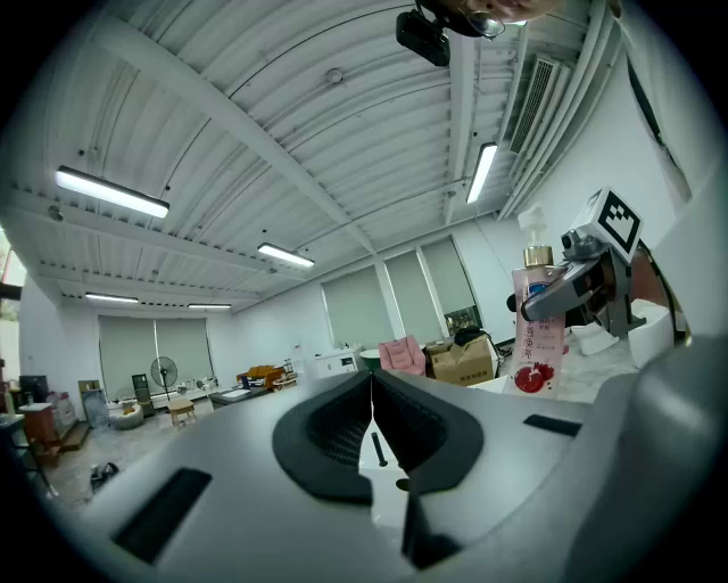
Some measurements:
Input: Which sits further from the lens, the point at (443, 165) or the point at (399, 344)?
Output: The point at (399, 344).
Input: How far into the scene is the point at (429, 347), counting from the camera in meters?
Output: 2.70 m.
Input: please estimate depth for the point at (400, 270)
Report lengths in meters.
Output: 3.84 m.
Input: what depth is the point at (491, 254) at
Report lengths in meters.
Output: 3.11 m.
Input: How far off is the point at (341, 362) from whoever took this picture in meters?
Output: 3.41 m.
